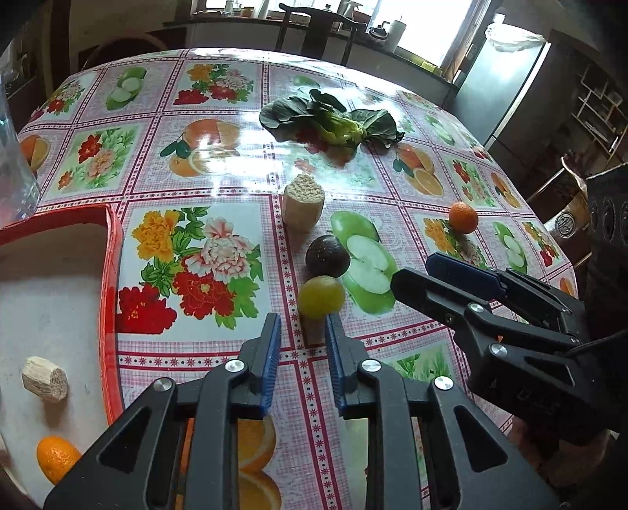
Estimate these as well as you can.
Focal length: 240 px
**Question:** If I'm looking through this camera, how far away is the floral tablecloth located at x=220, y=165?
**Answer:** Close to 18.9 cm.

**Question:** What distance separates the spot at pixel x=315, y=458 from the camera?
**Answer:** Looks like 9.6 cm.

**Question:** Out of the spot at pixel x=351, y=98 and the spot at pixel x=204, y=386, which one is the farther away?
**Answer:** I'd go with the spot at pixel x=351, y=98.

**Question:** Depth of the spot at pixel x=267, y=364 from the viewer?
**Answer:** Around 8.2 cm.

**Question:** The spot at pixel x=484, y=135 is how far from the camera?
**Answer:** Looks like 97.9 cm.

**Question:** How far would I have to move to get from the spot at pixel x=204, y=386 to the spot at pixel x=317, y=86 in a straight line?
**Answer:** Around 36.5 cm.

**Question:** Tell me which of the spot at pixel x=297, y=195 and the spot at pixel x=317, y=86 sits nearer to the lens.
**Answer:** Should be the spot at pixel x=297, y=195.

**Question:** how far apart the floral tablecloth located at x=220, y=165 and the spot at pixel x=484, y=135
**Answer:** The distance is about 152.3 cm.

